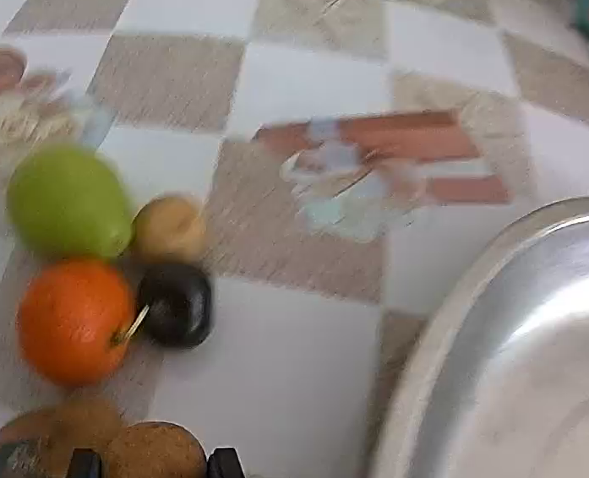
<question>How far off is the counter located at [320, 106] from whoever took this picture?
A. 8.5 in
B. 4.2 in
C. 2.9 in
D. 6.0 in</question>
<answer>A. 8.5 in</answer>
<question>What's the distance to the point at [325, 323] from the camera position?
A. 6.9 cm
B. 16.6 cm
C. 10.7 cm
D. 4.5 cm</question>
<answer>B. 16.6 cm</answer>
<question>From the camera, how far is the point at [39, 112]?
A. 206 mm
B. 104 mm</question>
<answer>A. 206 mm</answer>
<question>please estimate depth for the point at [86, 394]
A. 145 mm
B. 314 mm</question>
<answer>A. 145 mm</answer>
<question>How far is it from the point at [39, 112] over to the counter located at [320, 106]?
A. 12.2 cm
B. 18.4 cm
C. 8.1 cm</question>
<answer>A. 12.2 cm</answer>
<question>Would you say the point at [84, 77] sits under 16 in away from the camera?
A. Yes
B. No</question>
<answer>A. Yes</answer>
